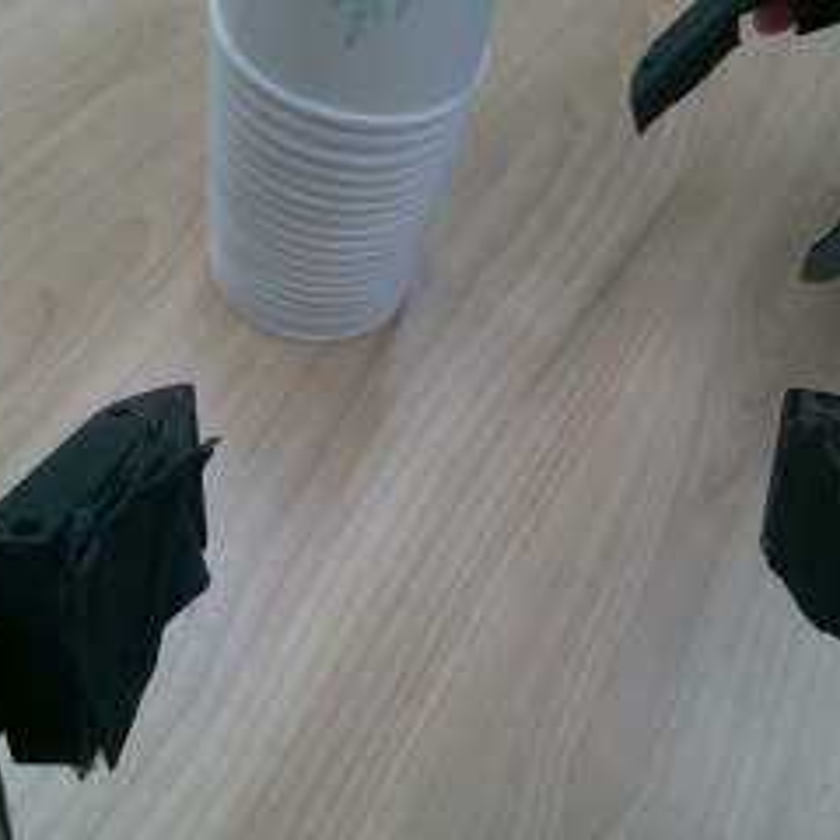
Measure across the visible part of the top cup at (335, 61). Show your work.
Real size: about 5.7 cm
Opposite edges: (243, 61), (481, 61)
Apparent size = 481 - 243 = 238 px
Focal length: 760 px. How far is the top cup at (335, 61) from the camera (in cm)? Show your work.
Depth = focal length * real size / apparent size = 760 * 5.7 / 238 = 18.2 cm
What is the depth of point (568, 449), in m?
0.26
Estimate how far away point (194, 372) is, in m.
0.24
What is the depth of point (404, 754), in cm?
20.3
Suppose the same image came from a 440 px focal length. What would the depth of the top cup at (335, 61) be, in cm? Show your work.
Depth = focal length * real size / apparent size = 440 * 5.7 / 238 = 10.5 cm
